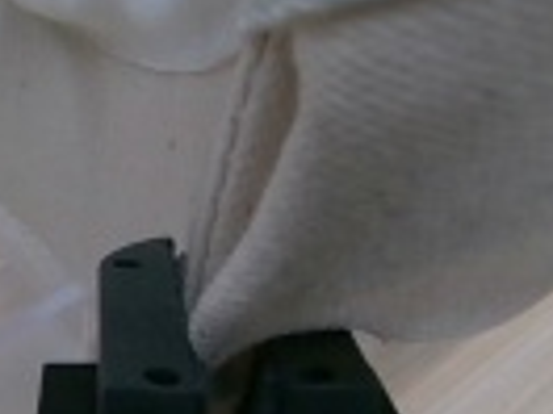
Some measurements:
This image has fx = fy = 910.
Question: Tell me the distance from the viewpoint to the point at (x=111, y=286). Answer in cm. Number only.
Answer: 10.4

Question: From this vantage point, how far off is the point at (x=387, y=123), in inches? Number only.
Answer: 3.3

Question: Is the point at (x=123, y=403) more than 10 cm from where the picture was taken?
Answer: No.

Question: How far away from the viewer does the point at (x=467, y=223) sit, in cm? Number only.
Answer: 9.3

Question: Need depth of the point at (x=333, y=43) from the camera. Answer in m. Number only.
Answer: 0.080

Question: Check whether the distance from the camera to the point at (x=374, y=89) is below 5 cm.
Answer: No.

